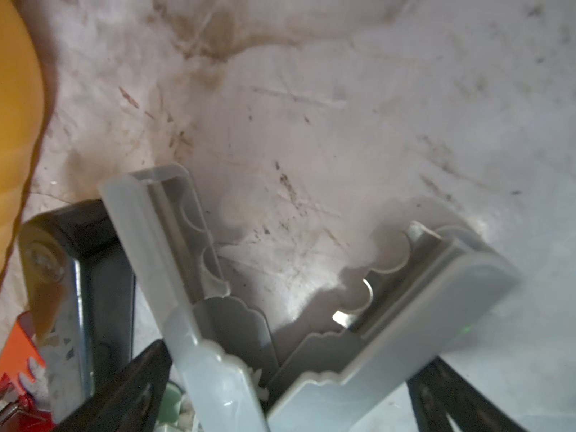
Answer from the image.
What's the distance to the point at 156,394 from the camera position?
~8.6 cm

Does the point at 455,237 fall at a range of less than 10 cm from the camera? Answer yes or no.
yes

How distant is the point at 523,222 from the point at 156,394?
~13.2 cm

